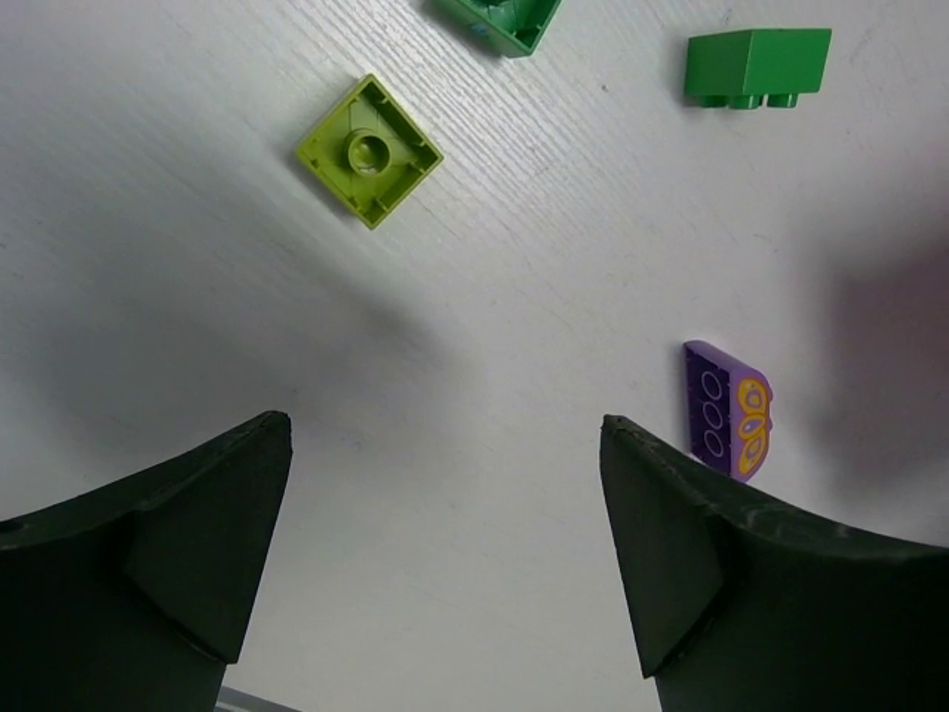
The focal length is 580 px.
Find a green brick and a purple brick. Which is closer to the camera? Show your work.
Green brick: at (743, 67), depth ≈ 18.5 cm
Purple brick: at (730, 393), depth ≈ 23.8 cm
Depths: 18.5 < 23.8
Closer to the camera: green brick
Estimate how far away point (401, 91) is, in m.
0.186
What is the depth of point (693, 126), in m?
0.220
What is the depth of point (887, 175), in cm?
25.5
